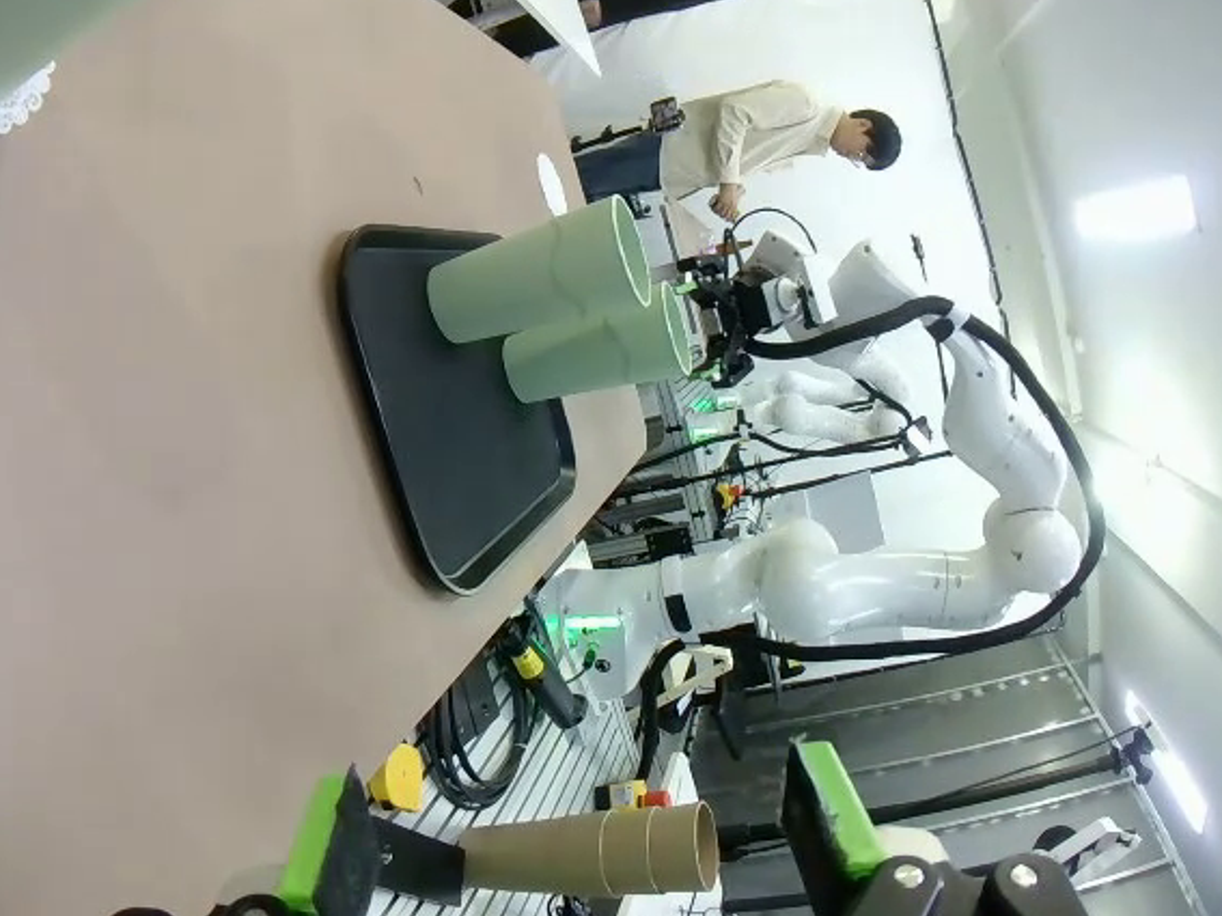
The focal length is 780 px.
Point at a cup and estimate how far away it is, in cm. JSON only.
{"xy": [572, 268], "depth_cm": 52.1}
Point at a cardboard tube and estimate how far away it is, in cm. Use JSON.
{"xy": [682, 841], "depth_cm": 64.0}
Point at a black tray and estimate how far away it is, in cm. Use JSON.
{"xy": [481, 462], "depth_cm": 62.6}
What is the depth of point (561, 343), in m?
0.65
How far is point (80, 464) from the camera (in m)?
0.26
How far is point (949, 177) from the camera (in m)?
2.80
